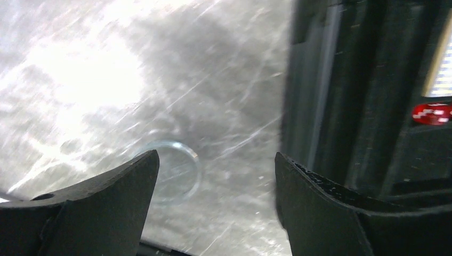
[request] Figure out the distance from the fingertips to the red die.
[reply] The red die is 19.6 cm away.
